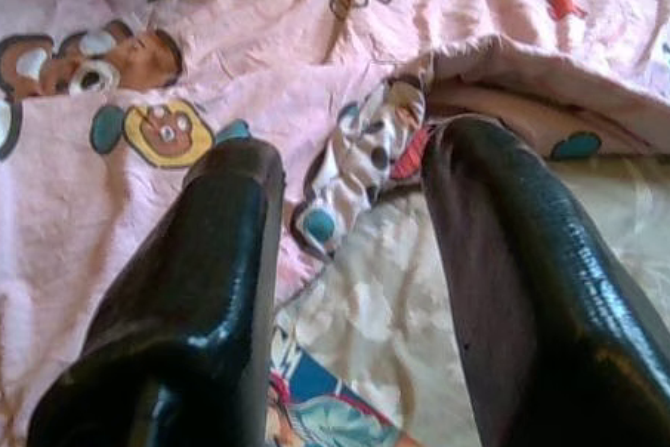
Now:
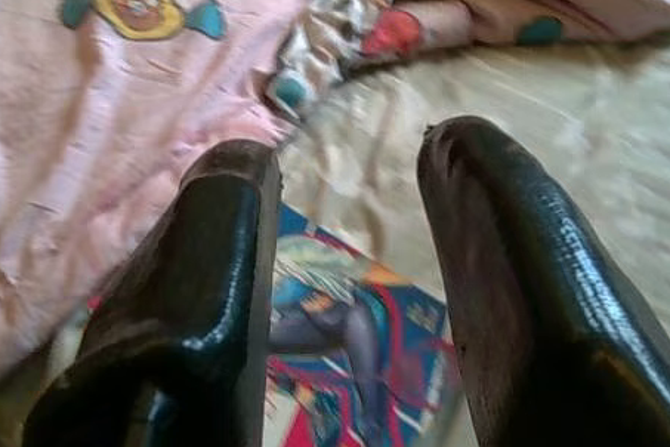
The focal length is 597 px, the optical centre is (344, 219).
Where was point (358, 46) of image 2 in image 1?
[389, 171]
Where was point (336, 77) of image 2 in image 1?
[366, 207]
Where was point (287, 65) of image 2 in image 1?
[317, 194]
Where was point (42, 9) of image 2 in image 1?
[73, 133]
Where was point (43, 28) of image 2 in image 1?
[74, 154]
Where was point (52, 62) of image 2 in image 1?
[81, 193]
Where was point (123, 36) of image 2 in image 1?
[153, 164]
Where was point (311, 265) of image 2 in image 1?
[337, 432]
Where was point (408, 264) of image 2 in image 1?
[438, 429]
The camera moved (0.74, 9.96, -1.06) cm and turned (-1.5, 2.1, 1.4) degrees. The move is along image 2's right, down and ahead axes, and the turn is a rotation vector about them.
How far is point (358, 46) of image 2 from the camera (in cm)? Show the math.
Same point in image 1: (389, 171)
Lens distortion: small
Without the rotation = (389, 171) rotated by (1.5, -2.1, -1.4) degrees = (366, 155)
Shift in y = 155 - 46 = 109 px
Pixels from centre = 155 - 219 = -64 px
Depth = (focal length × move down - pixels from centre × move ahead) / shift = (597 × 9.96 - (-64) × (-1.06)) / 109 = (5946.12 - 67.84) / 109 = 5878.28 / 109 = 53.9 cm
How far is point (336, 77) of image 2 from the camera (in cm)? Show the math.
Same point in image 1: (366, 207)
Lens distortion: small
Without the rotation = (366, 207) rotated by (1.5, -2.1, -1.4) degrees = (344, 191)
Shift in y = 191 - 77 = 114 px
Pixels from centre = 191 - 219 = -28 px
Depth = (focal length × move down - pixels from centre × move ahead) / shift = (597 × 9.96 - (-28) × (-1.06)) / 114 = (5946.12 - 29.68) / 114 = 5916.44 / 114 = 51.9 cm
